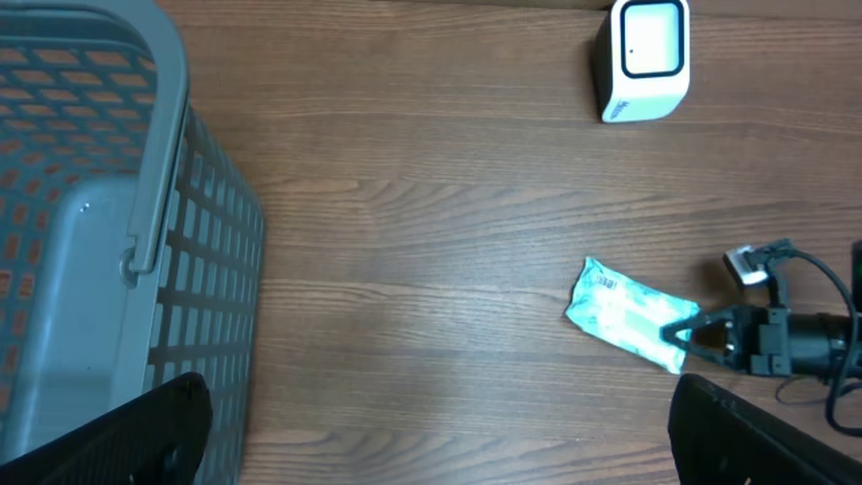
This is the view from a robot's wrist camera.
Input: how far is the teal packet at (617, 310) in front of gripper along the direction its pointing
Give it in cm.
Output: 33.9 cm.
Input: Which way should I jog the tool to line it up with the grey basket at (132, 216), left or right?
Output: Pretty sure it's left.
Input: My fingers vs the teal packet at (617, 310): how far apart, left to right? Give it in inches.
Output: About 8.1 in to the right, I think.
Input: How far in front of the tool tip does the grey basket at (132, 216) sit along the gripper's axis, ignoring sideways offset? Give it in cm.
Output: Still 13.4 cm.
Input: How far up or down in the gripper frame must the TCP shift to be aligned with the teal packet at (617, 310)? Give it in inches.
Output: Move 8.4 in down.
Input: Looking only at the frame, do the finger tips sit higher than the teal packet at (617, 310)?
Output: No.
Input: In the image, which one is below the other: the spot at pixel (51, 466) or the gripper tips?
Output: The spot at pixel (51, 466) appears below the gripper tips in the image.
